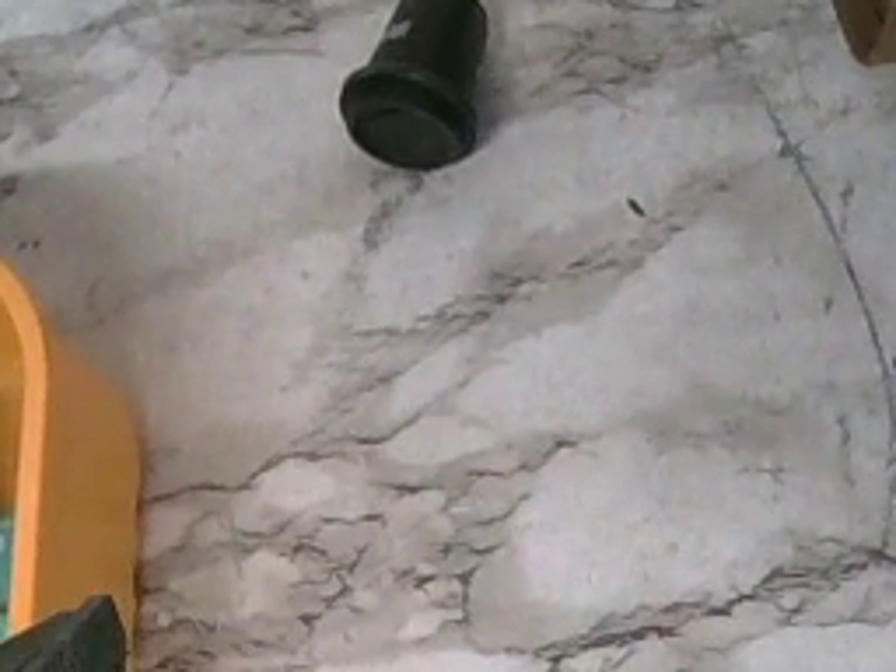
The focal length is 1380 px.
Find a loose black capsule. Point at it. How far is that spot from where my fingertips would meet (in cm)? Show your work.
Where the fingertips would meet: at (486, 646), depth ≈ 14.9 cm
Loose black capsule: at (414, 71), depth ≈ 33.7 cm
Ahead = object depth − fingertip depth = 33.7 − 14.9 = 18.8 cm
Right of the fingertips ≈ -2.5 cm
Down from the fingertips ≈ -11.8 cm
Total distance = √(ahead² + right² + down²) = √(18.8² + (-2.5)² + (-11.8)²) = 22.3 cm
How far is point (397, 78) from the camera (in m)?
0.338
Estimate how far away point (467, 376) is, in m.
0.349
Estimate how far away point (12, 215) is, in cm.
40.3
